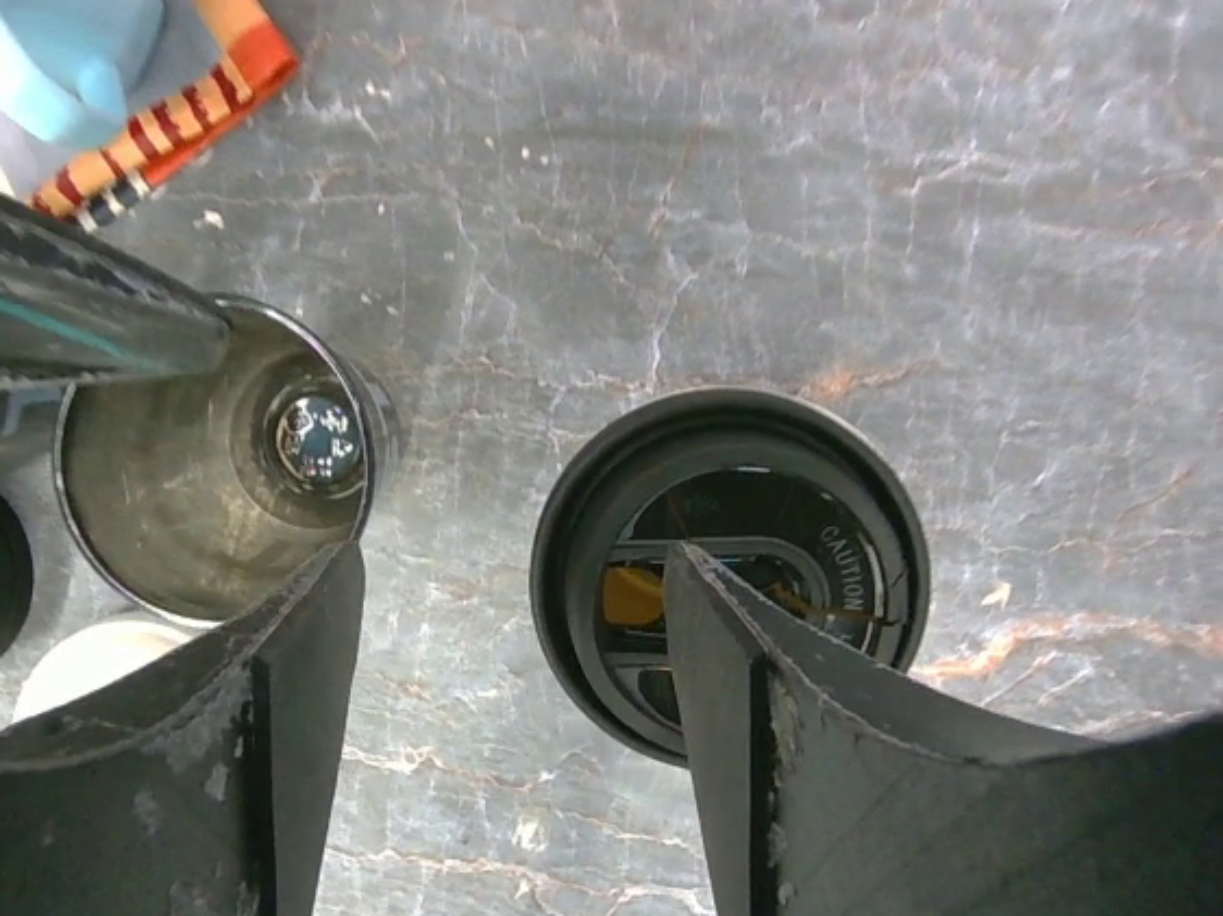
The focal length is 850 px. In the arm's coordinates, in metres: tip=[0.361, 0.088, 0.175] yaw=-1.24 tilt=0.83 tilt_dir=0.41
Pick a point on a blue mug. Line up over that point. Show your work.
Blue mug: pixel (38, 18)
Where the gripper would land: (532, 529)
Offset right in the picture ≈ -0.142 m
Offset up in the picture ≈ 0.139 m
Picture right, in the arm's axes = (cos(yaw), sin(yaw)) = (cos(-1.24), sin(-1.24)) = (0.325, -0.946)
Picture up, in the arm's axes = (-sin(yaw), cos(yaw)) = (0.946, 0.325)
Move = offset right * picture right + offset up * picture up = -0.142 * (0.325, -0.946) + 0.139 * (0.946, 0.325) = (0.085, 0.180) m
New position = tip + move = (0.361, 0.088) + (0.085, 0.180) = (0.446, 0.268) m
Distance to move = sqrt(0.085^2 + 0.180^2) = 0.199 m
Lined up already (within 0.02 m)? 0.199 >= 0.02, so no
